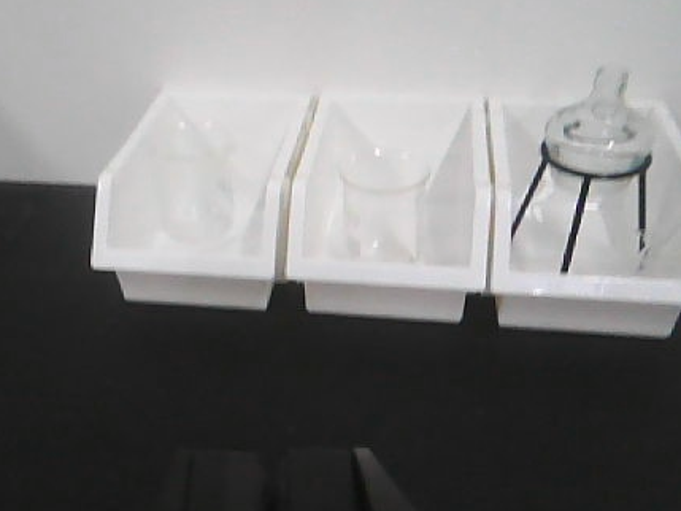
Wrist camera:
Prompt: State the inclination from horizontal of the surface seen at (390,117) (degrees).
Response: 82°.

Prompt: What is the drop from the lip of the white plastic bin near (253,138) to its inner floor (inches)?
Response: 4 in.

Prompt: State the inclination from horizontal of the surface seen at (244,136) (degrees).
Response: 70°.

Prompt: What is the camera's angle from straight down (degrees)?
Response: 55°.

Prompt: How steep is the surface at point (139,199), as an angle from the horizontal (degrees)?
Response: 87°.

